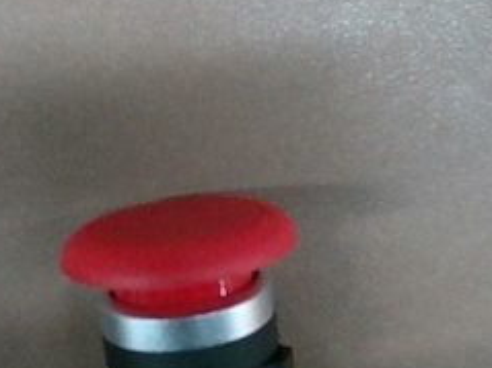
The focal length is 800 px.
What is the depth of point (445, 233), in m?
0.153
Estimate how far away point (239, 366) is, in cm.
13.1
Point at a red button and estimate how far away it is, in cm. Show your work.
Pixel: (182, 255)
Opposite edges: (62, 265), (292, 246)
Size in the image = sqrt((292 - 62)^2 + (265 - 246)^2) = 231 px
Actual size ≈ 3.8 cm
Distance = focal length * actual size / size in the image = 800 * 3.8 / 231 = 13.2 cm
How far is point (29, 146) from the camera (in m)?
0.152
